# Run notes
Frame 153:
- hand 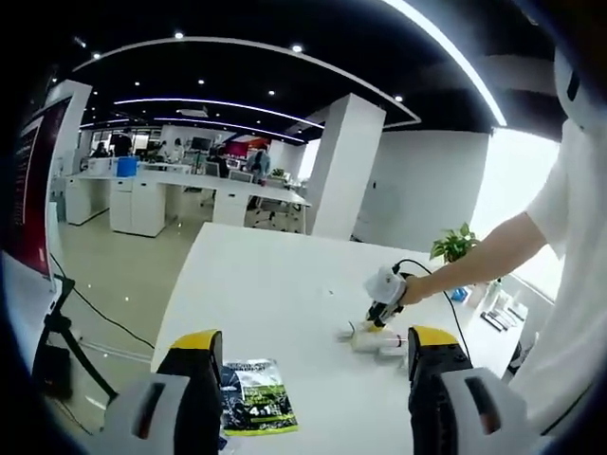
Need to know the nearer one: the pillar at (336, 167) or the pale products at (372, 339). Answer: The pale products
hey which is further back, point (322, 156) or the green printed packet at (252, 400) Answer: Point (322, 156)
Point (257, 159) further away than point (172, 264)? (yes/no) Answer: Yes
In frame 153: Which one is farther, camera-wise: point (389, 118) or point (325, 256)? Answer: Point (389, 118)
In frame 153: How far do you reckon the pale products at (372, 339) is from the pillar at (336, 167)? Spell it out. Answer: Two hundred fifty-eight centimetres
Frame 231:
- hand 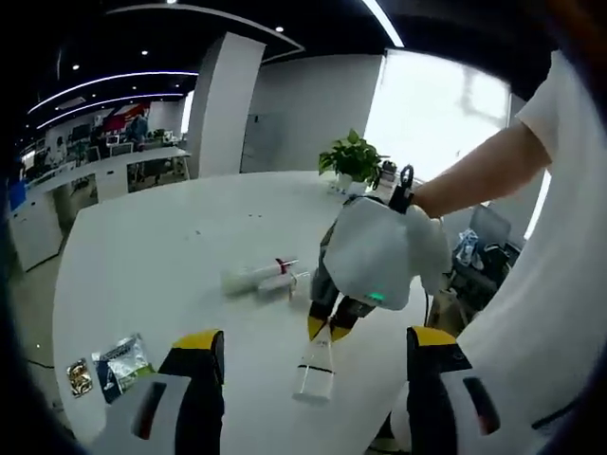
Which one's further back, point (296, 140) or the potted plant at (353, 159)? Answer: Point (296, 140)
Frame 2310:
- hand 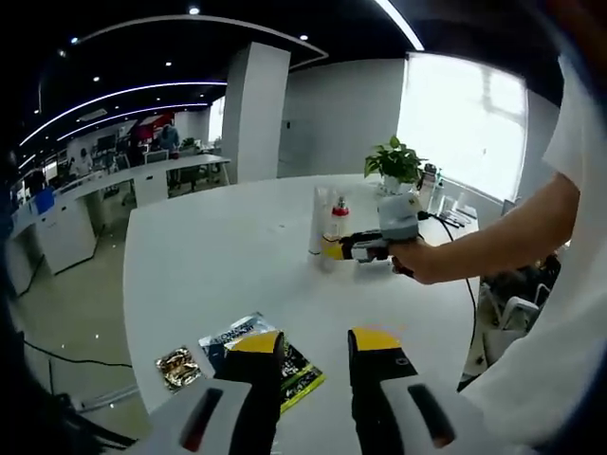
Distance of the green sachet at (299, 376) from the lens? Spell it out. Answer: Twenty-two centimetres
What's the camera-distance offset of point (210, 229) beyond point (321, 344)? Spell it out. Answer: Twenty-eight centimetres
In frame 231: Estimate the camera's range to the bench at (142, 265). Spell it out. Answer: Thirty-three centimetres
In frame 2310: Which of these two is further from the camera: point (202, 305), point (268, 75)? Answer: Point (268, 75)
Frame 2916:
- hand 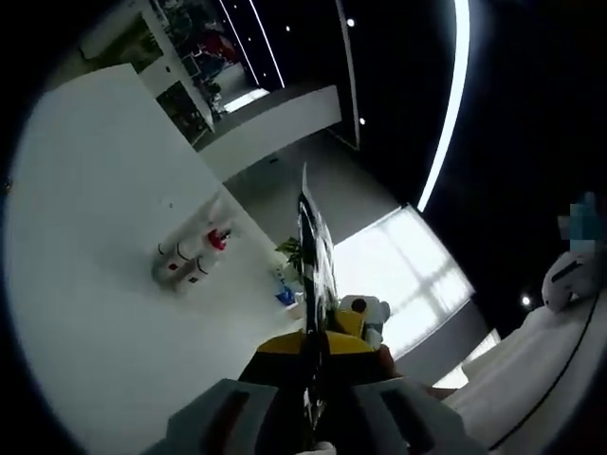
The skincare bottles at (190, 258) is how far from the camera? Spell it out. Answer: Twenty-seven centimetres
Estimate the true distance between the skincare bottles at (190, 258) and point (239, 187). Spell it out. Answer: Three hundred thirty-seven centimetres
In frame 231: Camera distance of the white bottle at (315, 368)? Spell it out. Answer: Eighteen centimetres
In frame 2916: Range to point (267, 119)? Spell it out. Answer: Two hundred twenty-seven centimetres
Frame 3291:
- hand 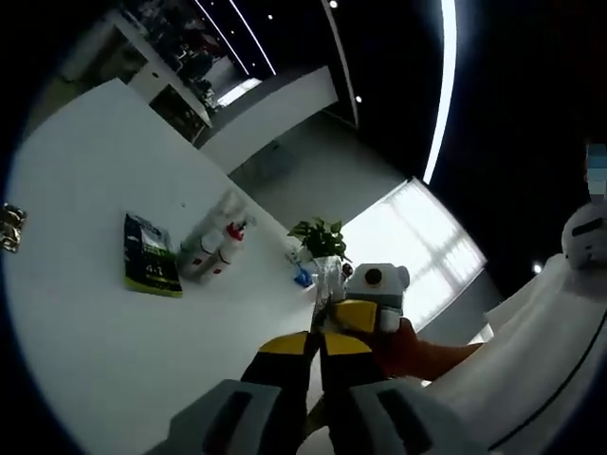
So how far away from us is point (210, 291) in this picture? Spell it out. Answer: Thirty-seven centimetres
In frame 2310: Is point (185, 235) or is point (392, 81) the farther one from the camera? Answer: Point (392, 81)
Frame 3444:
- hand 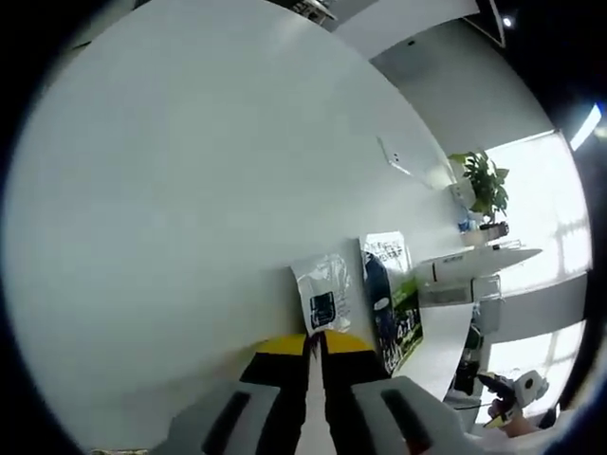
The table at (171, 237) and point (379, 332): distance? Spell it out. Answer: Eighteen centimetres
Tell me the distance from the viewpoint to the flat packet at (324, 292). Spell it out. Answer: Fourteen centimetres
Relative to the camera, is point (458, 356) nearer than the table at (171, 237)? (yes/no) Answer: No
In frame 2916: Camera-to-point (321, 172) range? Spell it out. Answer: Three hundred eighteen centimetres
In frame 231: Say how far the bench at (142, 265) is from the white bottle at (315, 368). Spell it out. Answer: Forty-two centimetres
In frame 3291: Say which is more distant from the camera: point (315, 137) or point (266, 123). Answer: Point (315, 137)
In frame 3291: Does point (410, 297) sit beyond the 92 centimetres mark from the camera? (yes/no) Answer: Yes
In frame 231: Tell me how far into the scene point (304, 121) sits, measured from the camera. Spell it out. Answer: Two hundred sixty-one centimetres
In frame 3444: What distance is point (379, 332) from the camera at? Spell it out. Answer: Sixteen centimetres
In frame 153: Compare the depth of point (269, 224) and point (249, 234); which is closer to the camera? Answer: Point (249, 234)
